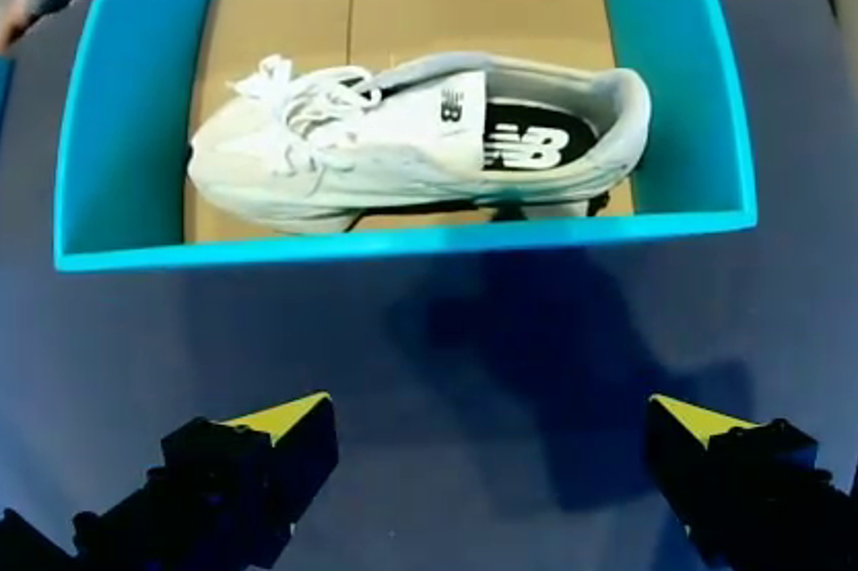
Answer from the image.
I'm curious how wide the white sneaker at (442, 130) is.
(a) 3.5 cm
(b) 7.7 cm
b

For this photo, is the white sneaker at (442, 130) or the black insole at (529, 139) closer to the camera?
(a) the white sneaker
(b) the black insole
a

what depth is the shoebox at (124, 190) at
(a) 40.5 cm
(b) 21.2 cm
b

